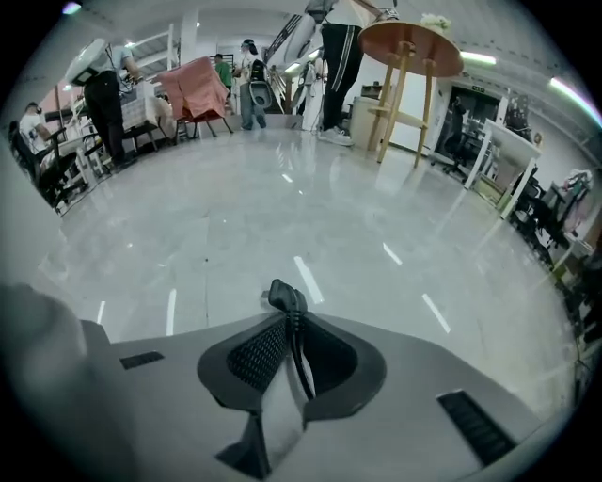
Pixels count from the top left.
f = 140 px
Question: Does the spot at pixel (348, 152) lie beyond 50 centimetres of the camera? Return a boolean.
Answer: true

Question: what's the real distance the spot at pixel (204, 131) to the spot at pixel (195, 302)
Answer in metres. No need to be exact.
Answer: Roughly 2.46 metres.

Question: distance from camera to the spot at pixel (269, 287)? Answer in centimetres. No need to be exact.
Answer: It's about 13 centimetres away.

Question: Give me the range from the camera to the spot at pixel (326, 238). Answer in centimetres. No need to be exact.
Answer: 19 centimetres, roughly.

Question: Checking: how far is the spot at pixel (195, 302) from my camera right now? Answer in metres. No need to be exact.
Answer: About 0.11 metres from the camera.

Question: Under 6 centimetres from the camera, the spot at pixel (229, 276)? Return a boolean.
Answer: false

